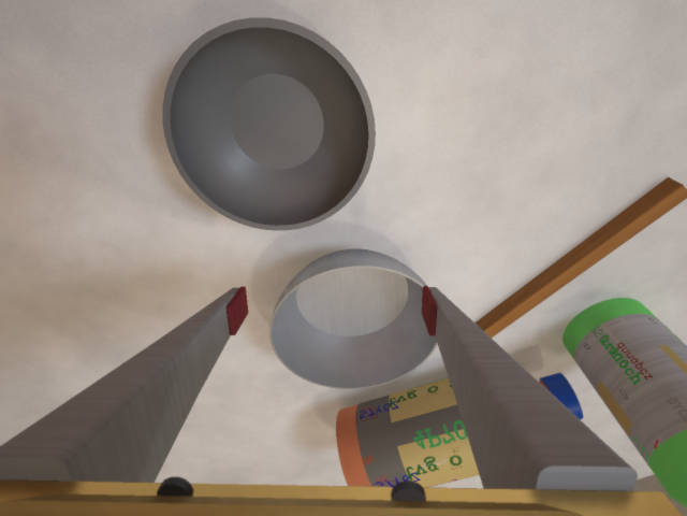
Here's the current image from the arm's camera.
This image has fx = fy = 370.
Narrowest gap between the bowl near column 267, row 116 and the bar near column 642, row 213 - 133 mm
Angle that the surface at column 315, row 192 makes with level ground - 47°
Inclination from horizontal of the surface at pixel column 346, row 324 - 0°
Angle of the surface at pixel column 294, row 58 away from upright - 54°
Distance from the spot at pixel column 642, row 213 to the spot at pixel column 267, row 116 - 196 mm
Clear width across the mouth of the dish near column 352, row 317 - 90 mm
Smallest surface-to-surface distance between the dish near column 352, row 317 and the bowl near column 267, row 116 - 21 mm
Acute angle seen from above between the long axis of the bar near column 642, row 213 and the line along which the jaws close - 50°
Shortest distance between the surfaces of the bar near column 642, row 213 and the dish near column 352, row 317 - 40 mm
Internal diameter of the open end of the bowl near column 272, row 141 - 77 mm
